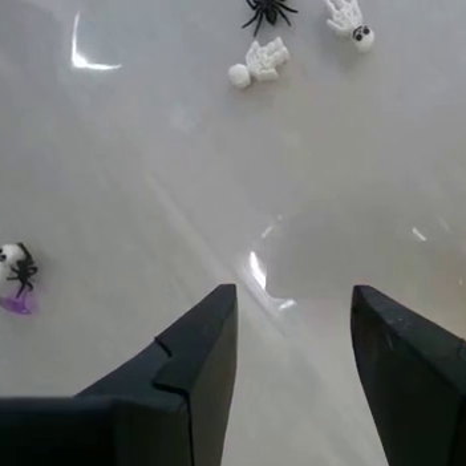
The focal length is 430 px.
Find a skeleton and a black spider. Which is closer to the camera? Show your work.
Skeleton: pixel (267, 57), depth ≈ 22.8 cm
Black spider: pixel (24, 270), depth ≈ 26.7 cm
Depths: 22.8 < 26.7
Answer: skeleton
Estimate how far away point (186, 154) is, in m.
0.25
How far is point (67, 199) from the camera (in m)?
0.27
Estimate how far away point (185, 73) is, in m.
0.25
